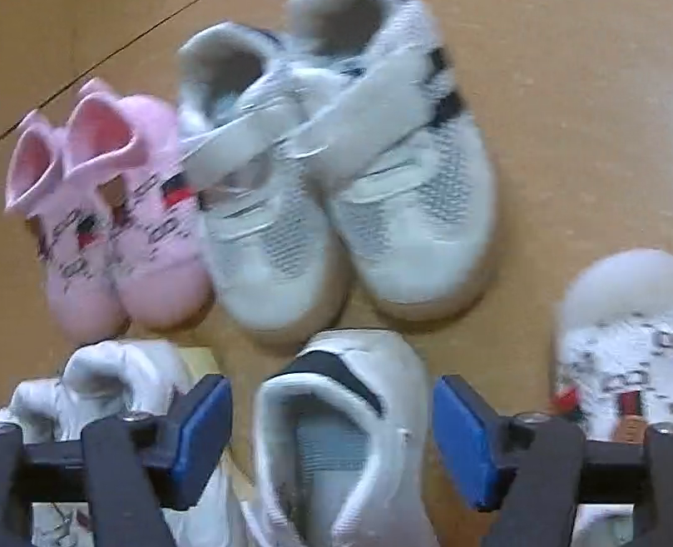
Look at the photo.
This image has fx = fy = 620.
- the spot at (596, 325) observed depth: 22.1 cm
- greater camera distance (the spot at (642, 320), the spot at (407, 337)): The spot at (407, 337)
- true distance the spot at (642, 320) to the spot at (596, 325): 1.8 cm
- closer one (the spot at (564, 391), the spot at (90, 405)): The spot at (564, 391)
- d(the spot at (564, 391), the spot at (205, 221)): 18.3 cm
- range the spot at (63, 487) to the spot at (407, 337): 20.4 cm
